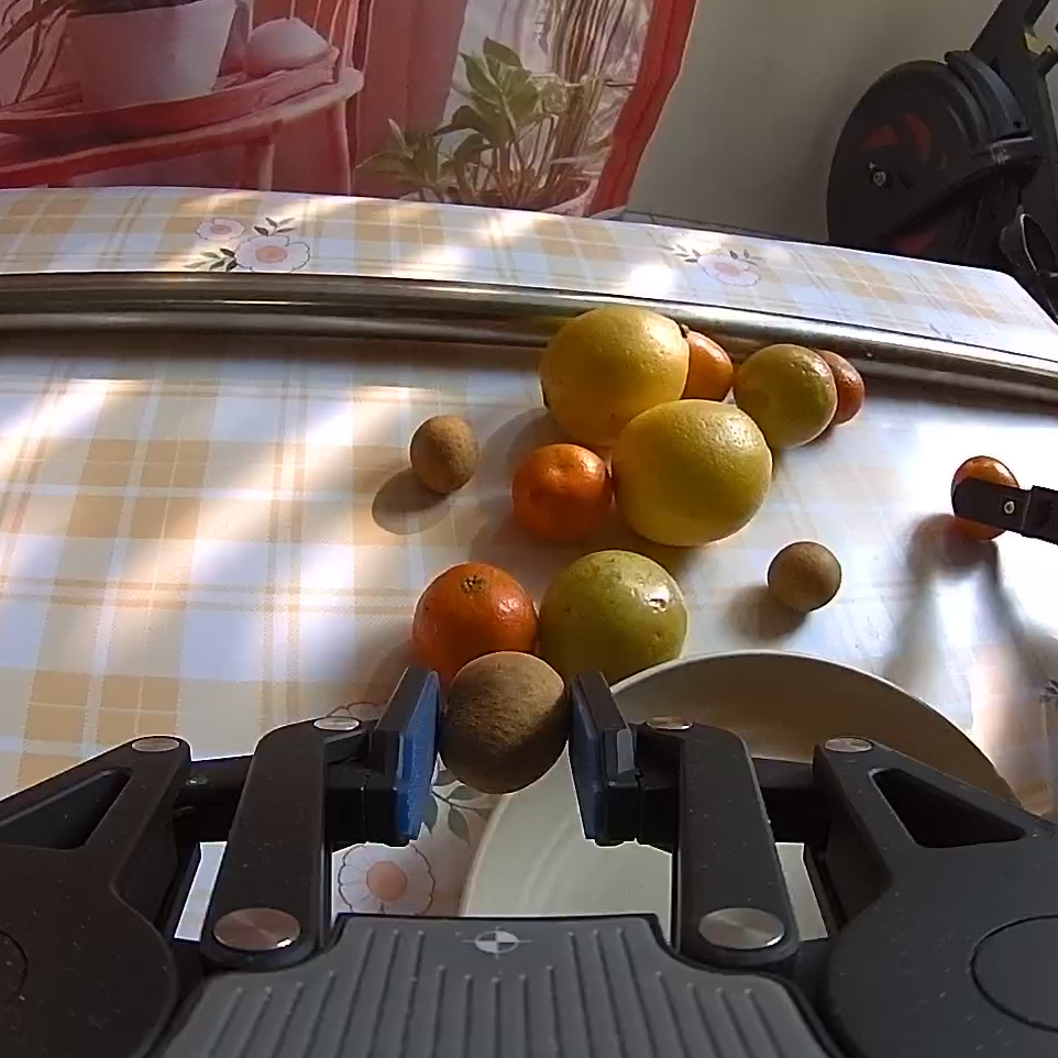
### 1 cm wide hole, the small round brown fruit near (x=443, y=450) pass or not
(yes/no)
no

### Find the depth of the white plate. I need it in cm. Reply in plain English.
The z-distance from the camera to the white plate is 20.7 cm.

